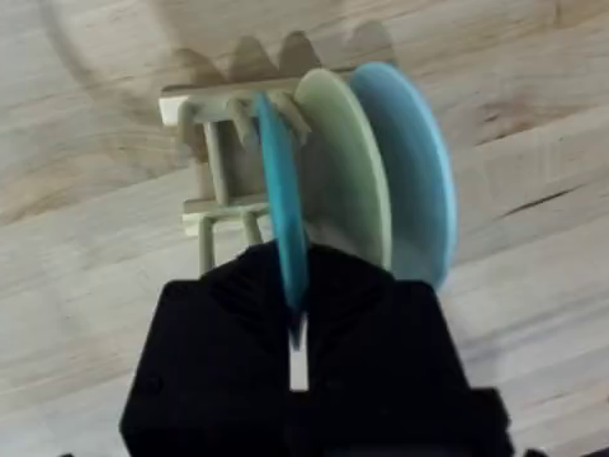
### Is the spot at pixel (164, 62) at a shallower depth than the spot at pixel (509, 410)?
(a) Yes (b) No
(a)

### From where the camera stands, is the pegs at (216, 152) or the pale blue plate at (415, 158) closer?
(a) the pale blue plate (b) the pegs
(a)

### The spot at pixel (569, 349) is how far from the spot at pixel (543, 390)?
(a) 0.05m (b) 0.10m
(a)

